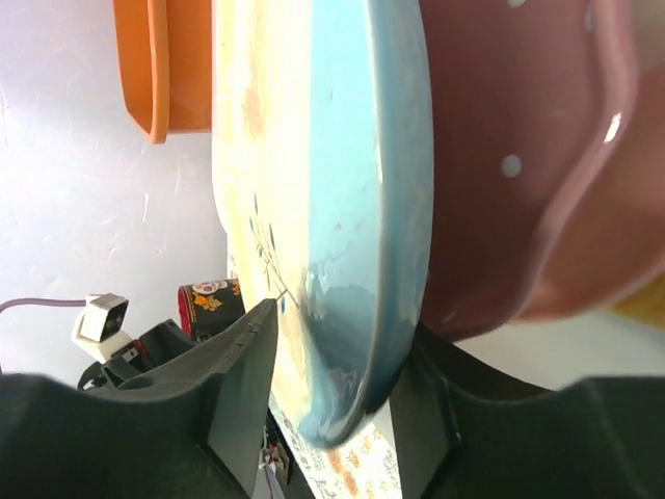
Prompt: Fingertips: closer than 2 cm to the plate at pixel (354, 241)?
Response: No

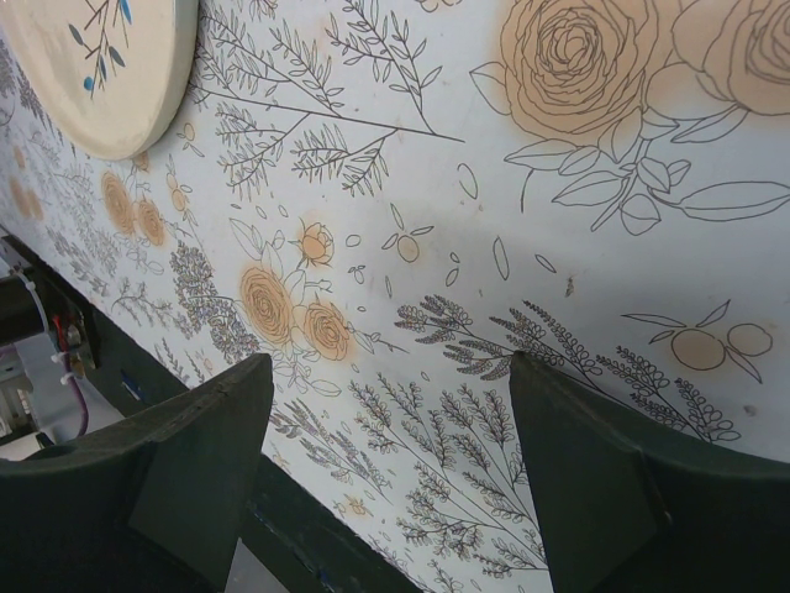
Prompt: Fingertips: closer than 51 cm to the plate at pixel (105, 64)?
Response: Yes

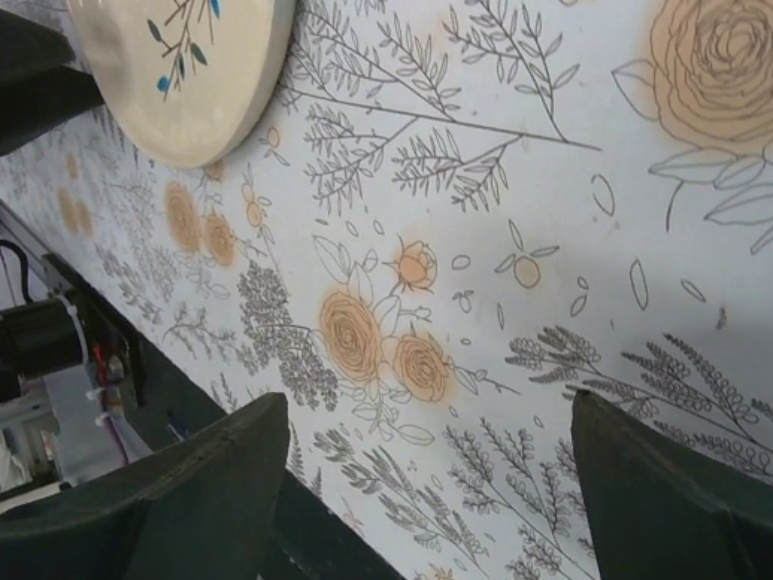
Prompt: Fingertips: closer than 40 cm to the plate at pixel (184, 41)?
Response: Yes

